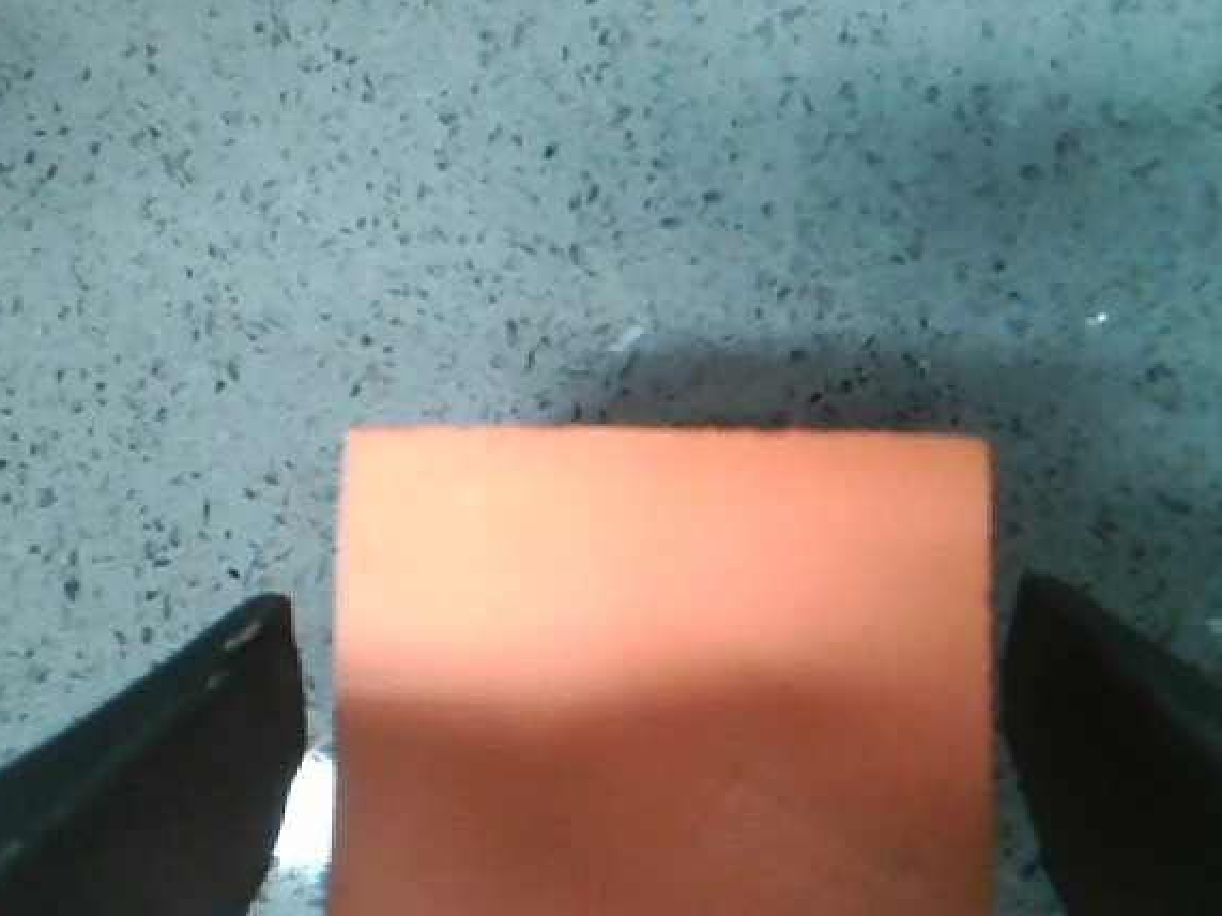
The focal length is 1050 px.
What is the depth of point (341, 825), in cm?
9.4
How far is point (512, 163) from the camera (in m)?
0.166
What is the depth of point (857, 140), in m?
0.161
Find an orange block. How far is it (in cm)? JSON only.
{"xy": [664, 670], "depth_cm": 9.3}
